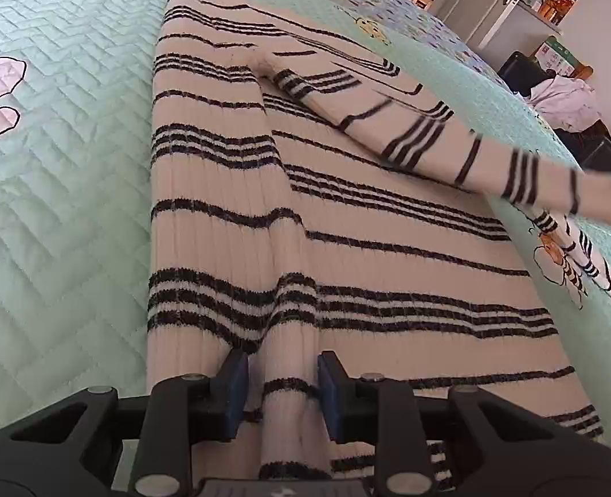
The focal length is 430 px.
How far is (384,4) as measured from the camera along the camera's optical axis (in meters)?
1.035

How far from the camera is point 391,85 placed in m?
0.466

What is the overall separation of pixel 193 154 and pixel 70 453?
0.163 m

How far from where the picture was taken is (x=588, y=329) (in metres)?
0.359

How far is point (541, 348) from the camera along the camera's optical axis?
0.267 meters

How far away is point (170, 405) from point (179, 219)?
0.339 ft

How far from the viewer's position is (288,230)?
19.2 centimetres

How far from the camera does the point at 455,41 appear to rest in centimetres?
116.5

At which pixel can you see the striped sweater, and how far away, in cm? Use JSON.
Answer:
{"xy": [347, 236], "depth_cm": 23.6}

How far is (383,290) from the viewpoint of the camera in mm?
223

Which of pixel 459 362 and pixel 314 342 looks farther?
pixel 459 362

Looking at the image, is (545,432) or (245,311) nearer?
(545,432)

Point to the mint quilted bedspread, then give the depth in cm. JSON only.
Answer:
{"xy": [3, 224], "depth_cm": 15.2}

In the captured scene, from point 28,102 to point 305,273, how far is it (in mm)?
192

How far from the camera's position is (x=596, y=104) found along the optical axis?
170.2 centimetres

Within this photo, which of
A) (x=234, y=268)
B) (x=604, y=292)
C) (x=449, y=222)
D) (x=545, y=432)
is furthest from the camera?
(x=604, y=292)

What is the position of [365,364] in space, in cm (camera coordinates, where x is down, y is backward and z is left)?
(5.2, -18.7, -2.7)

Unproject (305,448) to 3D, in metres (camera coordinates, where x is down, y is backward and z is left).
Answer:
(0.063, -0.125, -0.001)

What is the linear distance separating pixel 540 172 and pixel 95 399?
342mm
